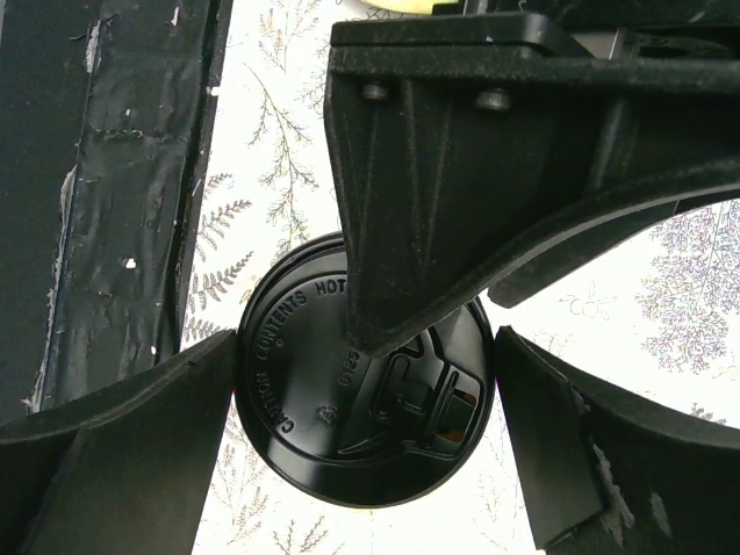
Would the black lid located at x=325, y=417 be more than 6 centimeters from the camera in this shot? Yes.
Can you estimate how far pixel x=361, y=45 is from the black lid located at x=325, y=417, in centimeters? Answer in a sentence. It's about 10.4 centimeters.
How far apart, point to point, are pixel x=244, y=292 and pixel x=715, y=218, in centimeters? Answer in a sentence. It's about 27.6 centimeters.
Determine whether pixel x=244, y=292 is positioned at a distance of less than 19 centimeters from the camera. No.
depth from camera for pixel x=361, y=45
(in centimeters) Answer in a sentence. That's 9.6 centimeters.
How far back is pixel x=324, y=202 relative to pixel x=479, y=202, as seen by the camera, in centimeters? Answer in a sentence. That's about 16.6 centimeters.
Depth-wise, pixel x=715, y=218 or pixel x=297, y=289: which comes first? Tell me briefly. Looks like pixel x=297, y=289.
